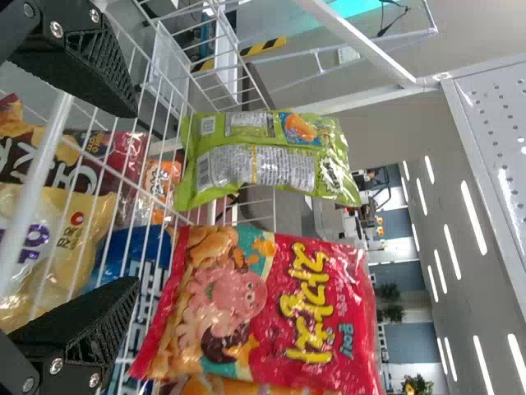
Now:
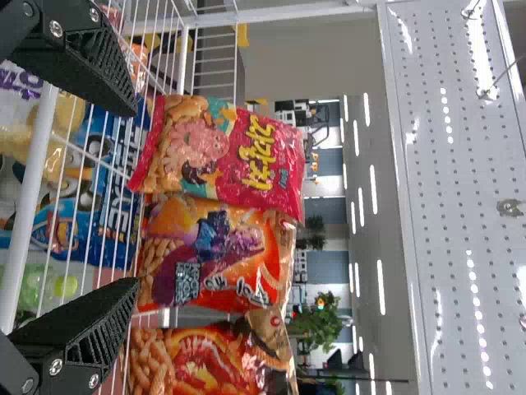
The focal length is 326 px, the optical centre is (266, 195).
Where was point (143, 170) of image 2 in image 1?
[153, 344]
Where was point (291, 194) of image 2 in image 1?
[361, 365]
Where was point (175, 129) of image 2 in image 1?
[195, 279]
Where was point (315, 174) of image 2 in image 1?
[382, 238]
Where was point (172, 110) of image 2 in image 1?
[193, 250]
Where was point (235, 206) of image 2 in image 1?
[280, 388]
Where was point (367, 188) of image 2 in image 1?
[444, 249]
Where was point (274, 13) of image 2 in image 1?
[313, 110]
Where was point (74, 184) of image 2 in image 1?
hidden
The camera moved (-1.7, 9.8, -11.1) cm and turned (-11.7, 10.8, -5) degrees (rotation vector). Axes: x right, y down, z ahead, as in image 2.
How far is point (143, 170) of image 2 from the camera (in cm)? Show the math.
In image 1: (153, 344)
Lens distortion: small
Corrected for the turn = (153, 344) rotated by (11.7, -10.8, 5) degrees = (79, 266)
Parallax in y = 266 - 170 = 96 px
Pixels from centre = 266 - 195 = 71 px
Depth = (focal length * move down - pixels from centre * move ahead) / parallax = (326 * 9.8 - 71 * (-11.1)) / 96 = (3194.8 - (-788.1)) / 96 = 3982.9 / 96 = 41.5 cm
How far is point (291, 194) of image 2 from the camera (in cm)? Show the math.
In image 1: (361, 365)
Lens distortion: small
Corrected for the turn = (361, 365) rotated by (11.7, -10.8, 5) degrees = (282, 288)
Parallax in y = 288 - 194 = 94 px
Pixels from centre = 288 - 195 = 93 px
Depth = (focal length * move down - pixels from centre * move ahead) / parallax = (326 * 9.8 - 93 * (-11.1)) / 94 = (3194.8 - (-1032.3)) / 94 = 4227.1 / 94 = 45.0 cm
